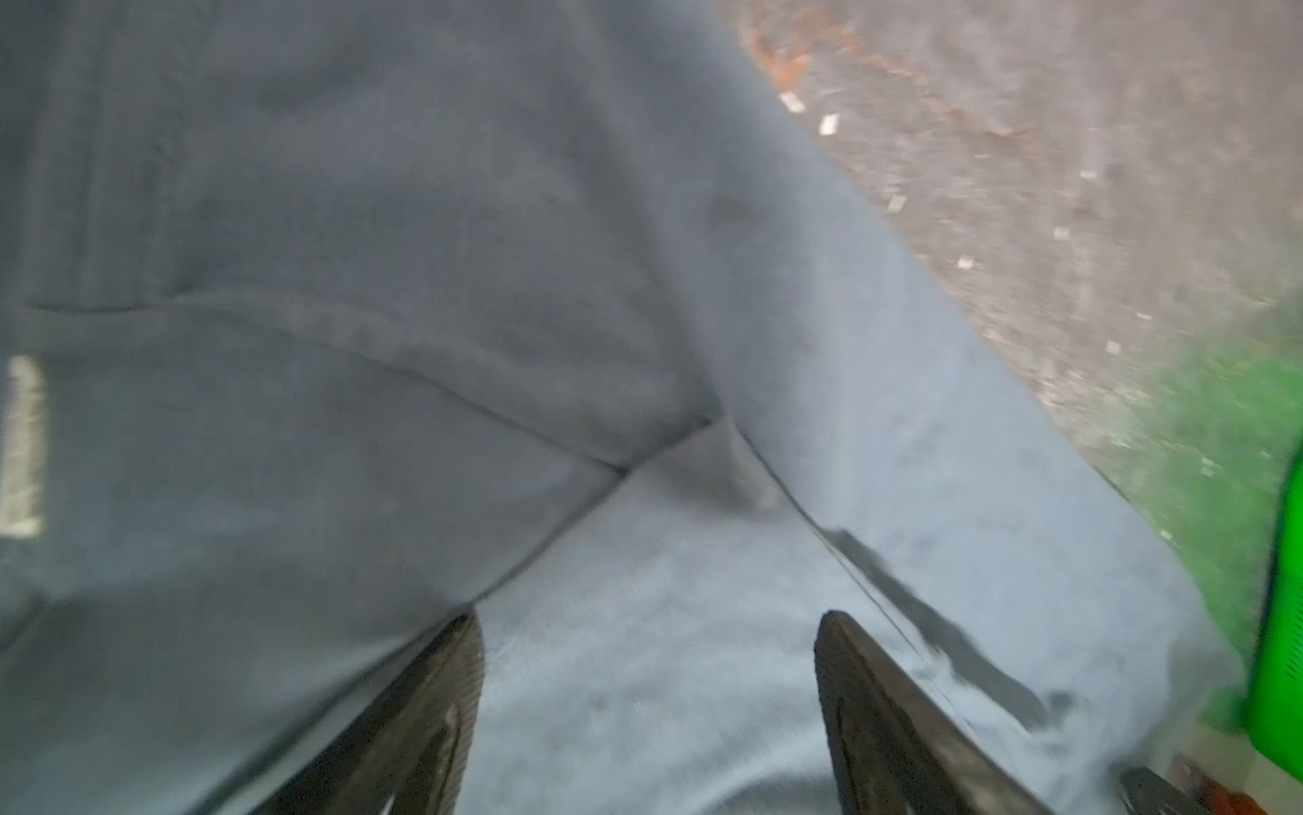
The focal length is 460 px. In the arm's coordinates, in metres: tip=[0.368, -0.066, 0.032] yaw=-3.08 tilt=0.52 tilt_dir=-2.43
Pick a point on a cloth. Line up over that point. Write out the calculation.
Cloth: pixel (423, 252)
Spot straight below the gripper: (605, 587)
Offset right in the picture ≈ -0.036 m
Offset up in the picture ≈ 0.075 m
Picture right, in the arm's axes = (cos(yaw), sin(yaw)) = (cos(-3.08), sin(-3.08)) = (-0.998, -0.062)
Picture up, in the arm's axes = (-sin(yaw), cos(yaw)) = (0.062, -0.998)
Move = offset right × picture right + offset up × picture up = -0.036 × (-0.998, -0.062) + 0.075 × (0.062, -0.998) = (0.041, -0.073) m
Target = tip + move = (0.368, -0.066) + (0.041, -0.073) = (0.409, -0.139) m
Distance to move = √(0.041² + (-0.073)²) = 0.084 m
Already lined up (within 0.02 m)? 0.084 ≥ 0.02, so no
